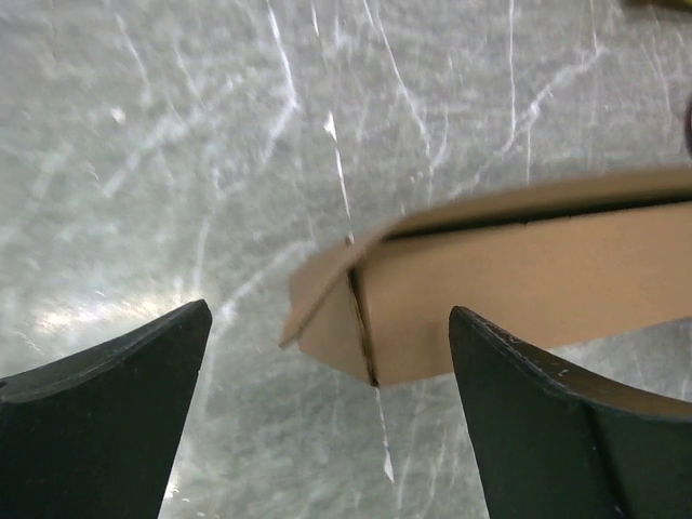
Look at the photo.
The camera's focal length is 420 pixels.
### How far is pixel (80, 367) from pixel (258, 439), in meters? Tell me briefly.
About 0.266 meters.

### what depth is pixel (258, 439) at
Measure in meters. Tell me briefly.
It's about 0.326 meters away.

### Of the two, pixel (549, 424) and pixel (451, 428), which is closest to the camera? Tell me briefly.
Looks like pixel (549, 424).

